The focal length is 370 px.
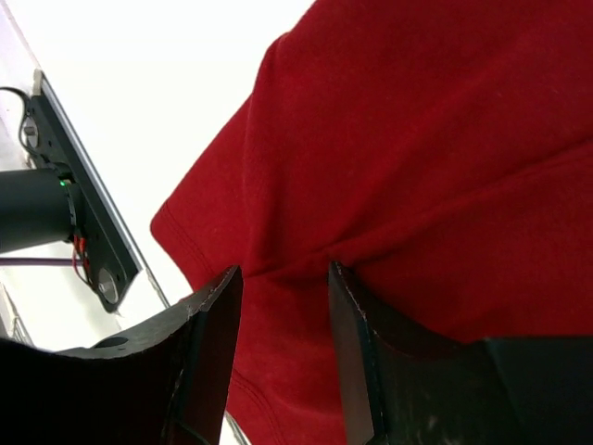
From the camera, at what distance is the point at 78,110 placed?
0.259m

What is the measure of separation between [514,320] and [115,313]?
0.306 m

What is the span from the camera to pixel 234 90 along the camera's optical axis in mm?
157

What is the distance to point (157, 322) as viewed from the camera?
0.295 feet

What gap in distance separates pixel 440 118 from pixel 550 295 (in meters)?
0.056

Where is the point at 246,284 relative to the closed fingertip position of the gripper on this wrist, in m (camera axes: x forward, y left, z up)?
(0.011, 0.018, -0.007)

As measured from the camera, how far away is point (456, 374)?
0.118ft

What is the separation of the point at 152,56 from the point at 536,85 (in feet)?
0.572

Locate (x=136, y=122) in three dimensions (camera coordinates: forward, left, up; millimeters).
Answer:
(212, 94, 59)

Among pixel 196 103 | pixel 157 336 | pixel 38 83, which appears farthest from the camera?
pixel 38 83

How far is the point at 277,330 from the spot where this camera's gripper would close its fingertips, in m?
0.028

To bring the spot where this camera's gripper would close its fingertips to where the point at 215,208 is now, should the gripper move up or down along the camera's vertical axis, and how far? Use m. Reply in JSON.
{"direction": "up", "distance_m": 0.028}

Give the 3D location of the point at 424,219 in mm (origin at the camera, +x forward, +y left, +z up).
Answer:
(109, -38, 2)

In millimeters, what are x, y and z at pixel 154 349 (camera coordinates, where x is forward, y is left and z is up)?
(67, 27, -23)

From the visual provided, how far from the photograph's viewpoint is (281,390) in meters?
0.161

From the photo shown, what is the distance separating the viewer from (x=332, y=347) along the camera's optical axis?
14.6 centimetres

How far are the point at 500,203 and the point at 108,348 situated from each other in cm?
9.9

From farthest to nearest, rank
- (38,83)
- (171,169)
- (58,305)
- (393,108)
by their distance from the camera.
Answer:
(58,305) → (38,83) → (171,169) → (393,108)

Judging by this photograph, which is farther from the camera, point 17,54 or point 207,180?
point 17,54

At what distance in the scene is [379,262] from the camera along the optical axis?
0.124 metres

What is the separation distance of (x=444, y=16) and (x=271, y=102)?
0.064m

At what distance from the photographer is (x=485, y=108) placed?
0.096 metres

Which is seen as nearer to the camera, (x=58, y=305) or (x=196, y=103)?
(x=196, y=103)

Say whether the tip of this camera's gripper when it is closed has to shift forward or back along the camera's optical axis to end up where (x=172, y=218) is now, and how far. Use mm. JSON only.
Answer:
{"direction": "forward", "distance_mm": 54}

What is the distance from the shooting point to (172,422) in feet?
0.224

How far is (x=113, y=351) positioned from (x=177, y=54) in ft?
0.506

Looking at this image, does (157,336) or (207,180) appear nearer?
(157,336)
